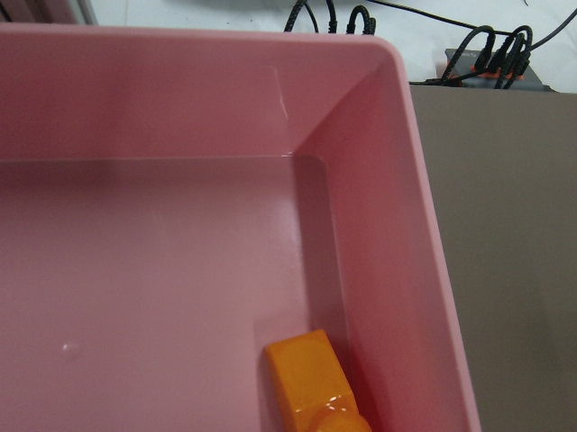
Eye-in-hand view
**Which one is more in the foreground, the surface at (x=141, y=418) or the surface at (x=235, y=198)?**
The surface at (x=141, y=418)

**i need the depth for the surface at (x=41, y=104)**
7.9 inches

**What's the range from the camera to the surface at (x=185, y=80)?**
7.7 inches

